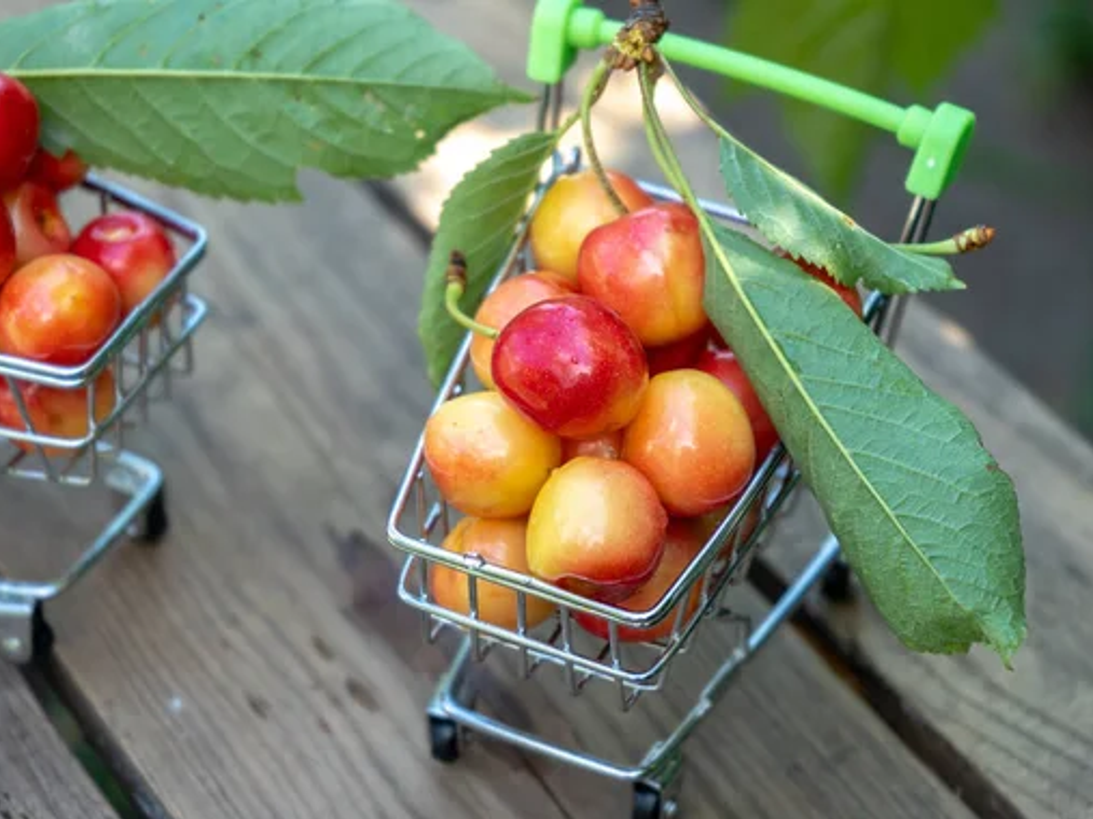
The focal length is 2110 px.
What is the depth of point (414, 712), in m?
0.351
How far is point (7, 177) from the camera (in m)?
0.337
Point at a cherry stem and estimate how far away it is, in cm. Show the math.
Position in the image: (589, 132)
Edge pixels: (596, 67), (617, 214)
Size in the image = sqrt((617 - 596)**2 + (214 - 67)**2) = 148 px
Actual size ~ 2.3 cm
Distance from the camera = focal length * actual size / size in the image = 2110 * 2.3 / 148 = 32.8 cm
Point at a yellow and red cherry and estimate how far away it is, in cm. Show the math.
Position in the image: (572, 367)
Edge pixels: (499, 335), (641, 397)
Size in the image = sqrt((641 - 499)**2 + (397 - 335)**2) = 155 px
Actual size ~ 2.2 cm
Distance from the camera = focal length * actual size / size in the image = 2110 * 2.2 / 155 = 29.9 cm
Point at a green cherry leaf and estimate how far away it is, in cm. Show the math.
Position in the image: (878, 455)
Edge pixels: (718, 227), (1012, 654)
Size in the image = sqrt((1012 - 718)**2 + (654 - 227)**2) = 518 px
Actual size ~ 7.3 cm
Distance from the camera = focal length * actual size / size in the image = 2110 * 7.3 / 518 = 29.7 cm
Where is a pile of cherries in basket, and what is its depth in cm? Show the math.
Position in the image: (598, 417)
Edge pixels: (537, 623), (641, 188)
Size in the image = sqrt((641 - 537)**2 + (623 - 188)**2) = 447 px
Actual size ~ 6.5 cm
Distance from the camera = focal length * actual size / size in the image = 2110 * 6.5 / 447 = 30.7 cm
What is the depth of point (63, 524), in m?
0.372
